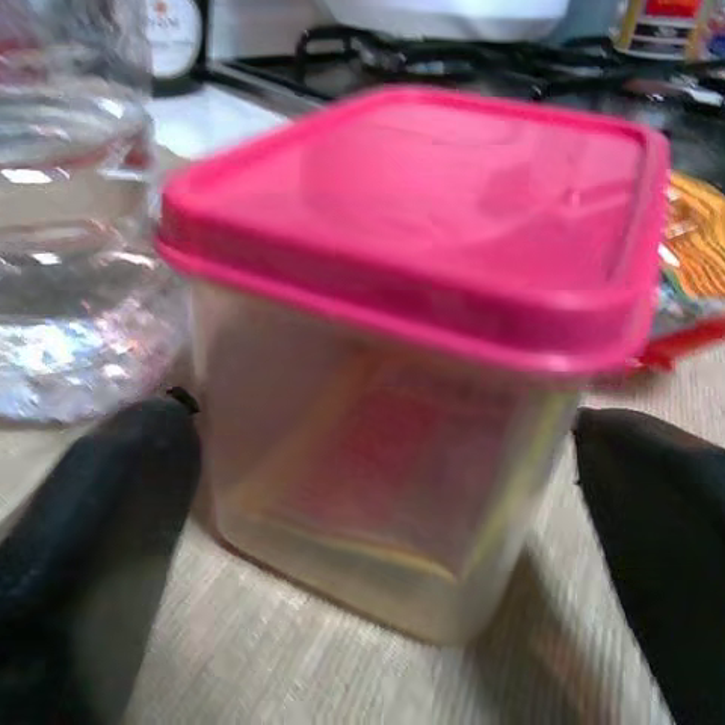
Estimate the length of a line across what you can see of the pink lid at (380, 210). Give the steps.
Actual size ≈ 6.6 cm
Edge pixels: (182, 174), (657, 261)
Size in pixels = √((657 − 182)² + (261 − 174)²) = 483 px
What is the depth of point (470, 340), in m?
0.07
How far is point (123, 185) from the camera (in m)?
0.13
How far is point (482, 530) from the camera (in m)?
0.09
